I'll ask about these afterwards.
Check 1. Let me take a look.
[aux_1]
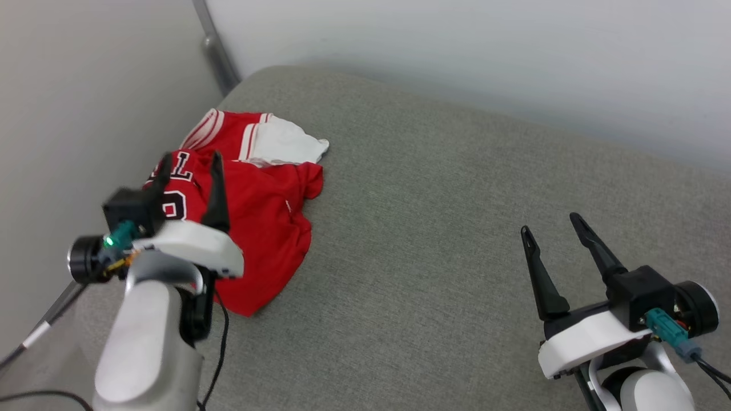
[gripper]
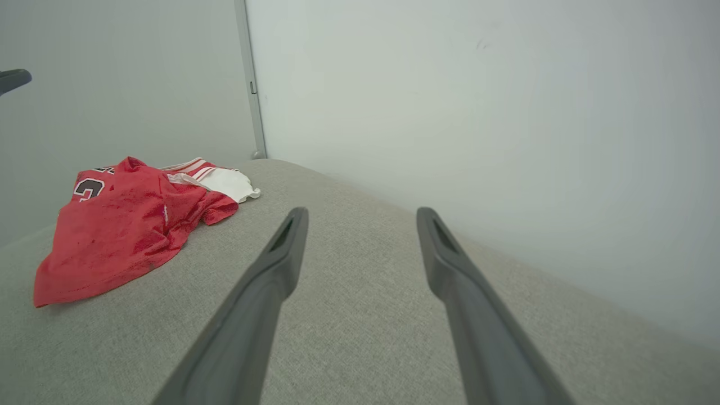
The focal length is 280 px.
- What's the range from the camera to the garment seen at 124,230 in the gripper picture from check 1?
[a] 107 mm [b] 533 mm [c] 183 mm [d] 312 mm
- [d] 312 mm
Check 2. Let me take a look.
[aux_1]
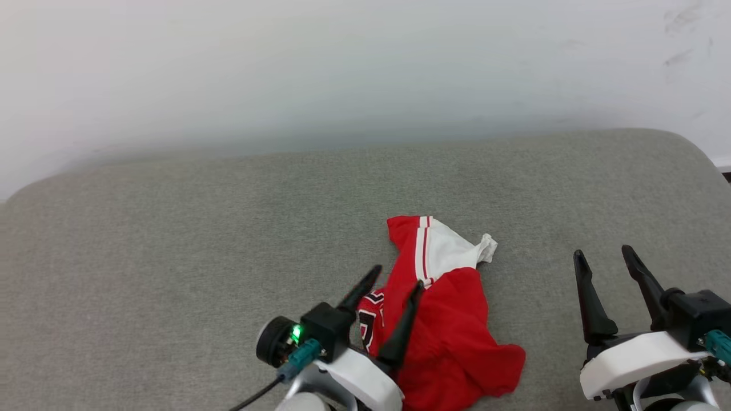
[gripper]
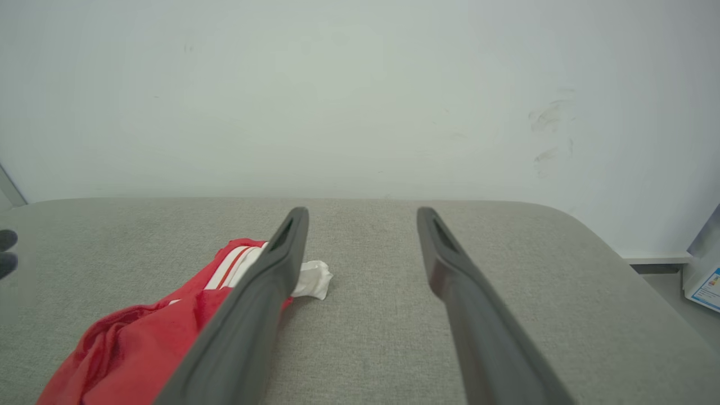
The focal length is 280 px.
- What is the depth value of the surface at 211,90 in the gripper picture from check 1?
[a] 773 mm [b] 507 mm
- [a] 773 mm
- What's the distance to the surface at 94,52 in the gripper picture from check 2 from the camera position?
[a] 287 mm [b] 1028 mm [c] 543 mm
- [c] 543 mm
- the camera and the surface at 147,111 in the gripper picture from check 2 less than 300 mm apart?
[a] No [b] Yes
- [a] No
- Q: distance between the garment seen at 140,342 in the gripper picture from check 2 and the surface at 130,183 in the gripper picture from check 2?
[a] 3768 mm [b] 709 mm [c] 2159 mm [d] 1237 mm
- [b] 709 mm
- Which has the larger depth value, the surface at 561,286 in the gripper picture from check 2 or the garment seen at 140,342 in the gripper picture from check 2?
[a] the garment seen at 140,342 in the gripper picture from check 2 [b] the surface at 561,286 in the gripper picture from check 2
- [b] the surface at 561,286 in the gripper picture from check 2
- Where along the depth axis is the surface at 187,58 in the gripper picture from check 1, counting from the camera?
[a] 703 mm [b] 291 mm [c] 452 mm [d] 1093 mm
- [a] 703 mm
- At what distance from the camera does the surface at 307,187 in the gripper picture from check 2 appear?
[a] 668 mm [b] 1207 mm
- [a] 668 mm
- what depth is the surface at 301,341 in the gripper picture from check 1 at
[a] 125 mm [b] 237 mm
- [b] 237 mm
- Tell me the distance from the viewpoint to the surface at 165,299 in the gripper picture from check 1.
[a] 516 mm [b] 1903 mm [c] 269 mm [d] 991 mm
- [c] 269 mm
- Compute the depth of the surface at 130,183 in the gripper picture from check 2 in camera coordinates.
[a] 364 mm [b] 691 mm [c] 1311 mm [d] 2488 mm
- [b] 691 mm
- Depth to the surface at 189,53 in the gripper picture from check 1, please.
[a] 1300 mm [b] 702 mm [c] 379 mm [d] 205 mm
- [b] 702 mm
